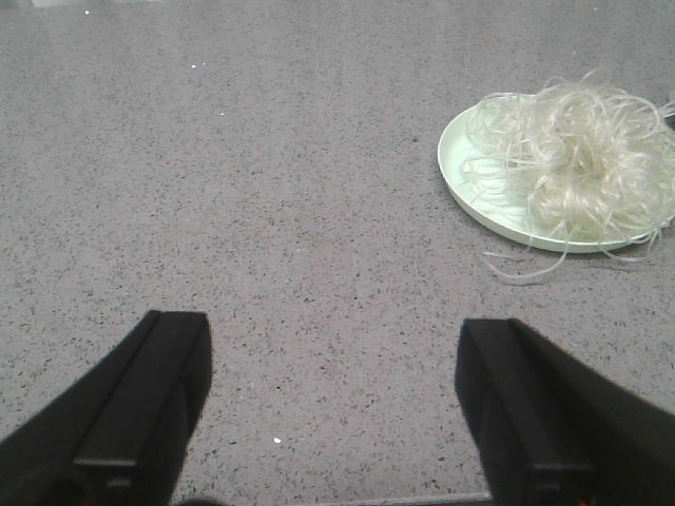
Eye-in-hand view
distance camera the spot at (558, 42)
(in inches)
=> 23.0 in
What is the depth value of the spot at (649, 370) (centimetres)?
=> 30.7 cm
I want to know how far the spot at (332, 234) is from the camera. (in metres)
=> 0.392 m
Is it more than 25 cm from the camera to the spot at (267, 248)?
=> yes
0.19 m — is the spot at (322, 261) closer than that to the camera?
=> no
